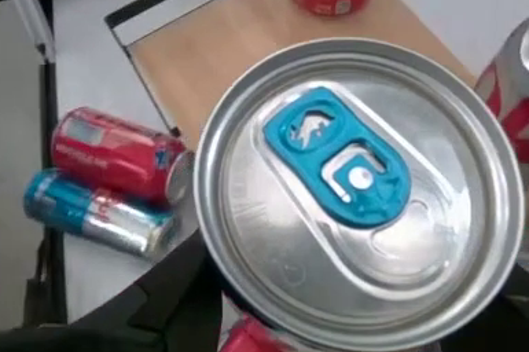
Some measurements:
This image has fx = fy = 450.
- Edge to edge, how wide is the silver can at pixel (359,182)? In inches, please.
- around 2.0 inches
- distance the red can at pixel (120,157) and the silver can at pixel (359,182)
In inches, please.
- around 14.2 inches
- Compute the depth of the silver can at pixel (359,182) in camera coordinates. In inches, please.
- around 2.7 inches
